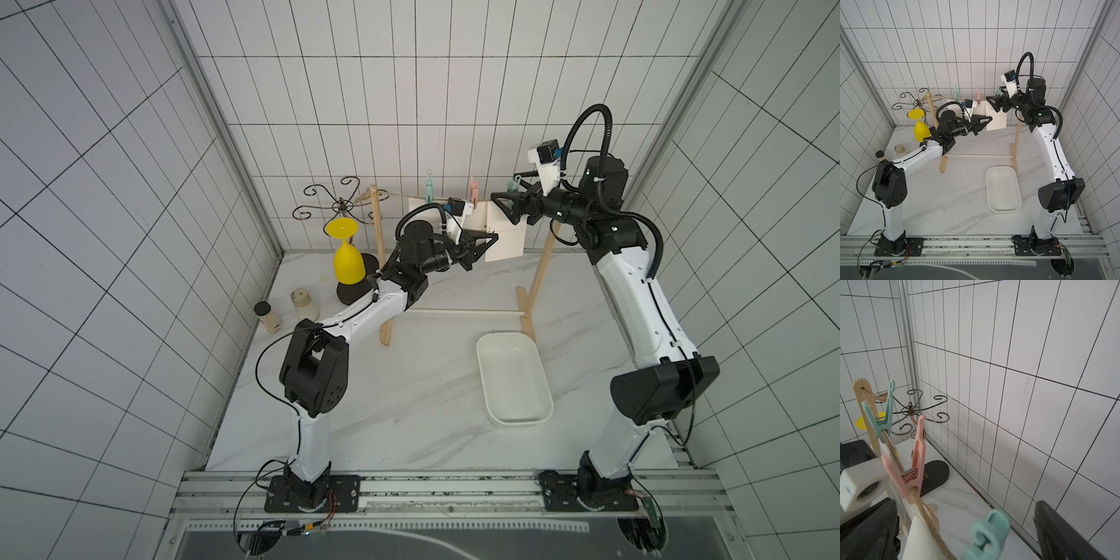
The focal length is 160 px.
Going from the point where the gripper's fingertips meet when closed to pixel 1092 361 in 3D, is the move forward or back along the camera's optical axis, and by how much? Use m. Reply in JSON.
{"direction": "forward", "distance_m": 0.178}

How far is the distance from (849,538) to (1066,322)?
14.15 inches

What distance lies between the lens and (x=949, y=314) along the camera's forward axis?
48.0cm

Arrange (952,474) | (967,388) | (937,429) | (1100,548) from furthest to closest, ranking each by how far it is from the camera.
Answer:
(937,429) → (952,474) → (967,388) → (1100,548)

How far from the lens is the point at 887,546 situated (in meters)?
0.079

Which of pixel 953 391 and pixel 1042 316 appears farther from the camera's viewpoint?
pixel 953 391

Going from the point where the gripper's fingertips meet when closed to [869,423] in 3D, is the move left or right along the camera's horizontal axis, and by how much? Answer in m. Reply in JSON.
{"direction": "left", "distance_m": 0.206}

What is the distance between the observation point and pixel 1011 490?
522mm

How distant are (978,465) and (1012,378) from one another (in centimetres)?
35.7

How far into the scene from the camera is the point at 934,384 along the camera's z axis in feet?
2.208

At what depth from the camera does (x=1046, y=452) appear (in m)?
0.389

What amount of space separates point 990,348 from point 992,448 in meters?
0.287

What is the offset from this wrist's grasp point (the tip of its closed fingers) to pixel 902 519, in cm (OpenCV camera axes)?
(-12.3, 10.5, 15.9)

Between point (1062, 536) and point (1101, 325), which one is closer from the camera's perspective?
point (1062, 536)

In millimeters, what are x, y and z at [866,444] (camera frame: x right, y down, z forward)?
(-110, 22, 141)

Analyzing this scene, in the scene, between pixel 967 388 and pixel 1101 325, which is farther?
pixel 967 388

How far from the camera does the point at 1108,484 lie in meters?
0.314

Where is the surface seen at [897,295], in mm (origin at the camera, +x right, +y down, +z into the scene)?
(-336, -466, 601)

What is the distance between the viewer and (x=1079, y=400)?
0.305m

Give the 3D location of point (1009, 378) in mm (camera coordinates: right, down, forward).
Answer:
(72, -94, 396)

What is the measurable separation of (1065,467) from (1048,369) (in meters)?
0.203

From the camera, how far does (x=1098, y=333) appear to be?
0.258 metres

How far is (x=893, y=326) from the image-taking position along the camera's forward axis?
631 millimetres

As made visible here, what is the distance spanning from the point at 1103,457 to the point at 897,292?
2.712ft

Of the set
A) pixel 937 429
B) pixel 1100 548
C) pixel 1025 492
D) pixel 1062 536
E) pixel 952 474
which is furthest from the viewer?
pixel 937 429

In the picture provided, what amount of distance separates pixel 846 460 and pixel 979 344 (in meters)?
0.399

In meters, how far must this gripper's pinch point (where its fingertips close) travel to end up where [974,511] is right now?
0.531
